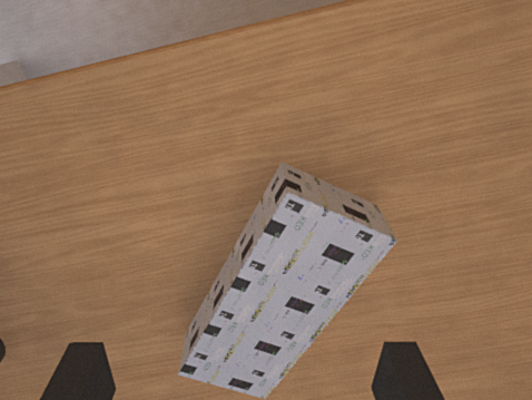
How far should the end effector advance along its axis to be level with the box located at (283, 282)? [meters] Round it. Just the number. 0.18
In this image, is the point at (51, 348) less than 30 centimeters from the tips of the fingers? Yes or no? no
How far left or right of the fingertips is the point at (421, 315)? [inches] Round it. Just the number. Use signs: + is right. +8
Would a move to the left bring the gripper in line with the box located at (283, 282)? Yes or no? no
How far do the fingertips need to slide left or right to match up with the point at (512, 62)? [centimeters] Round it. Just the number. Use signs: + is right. +21
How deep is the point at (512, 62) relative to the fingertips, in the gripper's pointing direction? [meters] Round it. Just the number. 0.23
